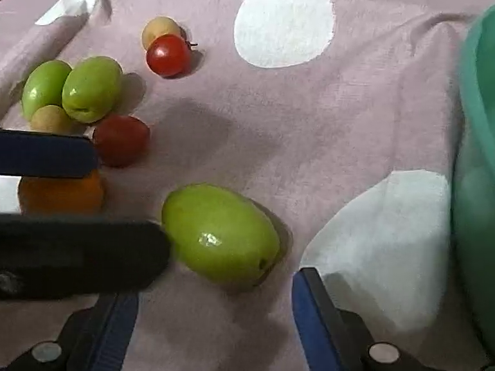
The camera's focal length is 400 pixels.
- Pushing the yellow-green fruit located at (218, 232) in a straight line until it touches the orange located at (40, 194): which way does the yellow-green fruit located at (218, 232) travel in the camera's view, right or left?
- Left
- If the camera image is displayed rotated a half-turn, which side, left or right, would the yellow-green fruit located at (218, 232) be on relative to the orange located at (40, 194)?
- Left
